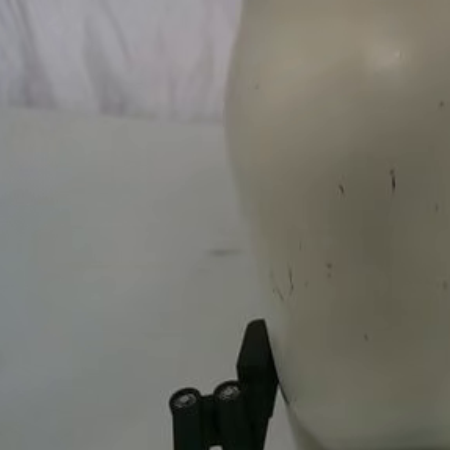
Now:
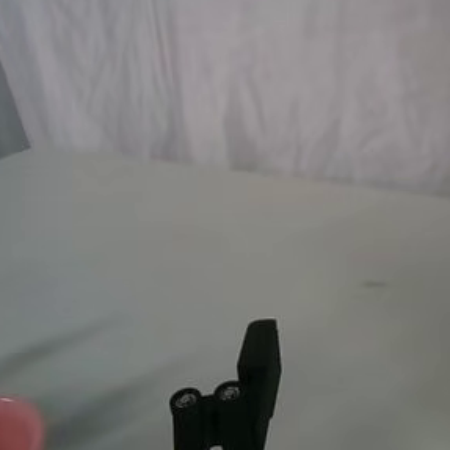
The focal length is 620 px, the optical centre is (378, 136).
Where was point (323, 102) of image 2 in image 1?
[192, 27]
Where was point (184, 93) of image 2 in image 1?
[34, 24]
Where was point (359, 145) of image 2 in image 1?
hidden
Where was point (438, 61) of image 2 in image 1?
out of view
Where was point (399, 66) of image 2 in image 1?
out of view
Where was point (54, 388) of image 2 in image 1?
out of view
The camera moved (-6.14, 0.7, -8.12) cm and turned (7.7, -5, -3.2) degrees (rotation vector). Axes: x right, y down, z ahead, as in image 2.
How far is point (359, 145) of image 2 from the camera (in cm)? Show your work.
Same point in image 1: hidden, so can't triangulate
Depth by eye ≈ 69.5 cm
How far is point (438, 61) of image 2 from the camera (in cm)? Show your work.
Same point in image 1: out of view, so can't triangulate
Depth by eye ≈ 62.2 cm
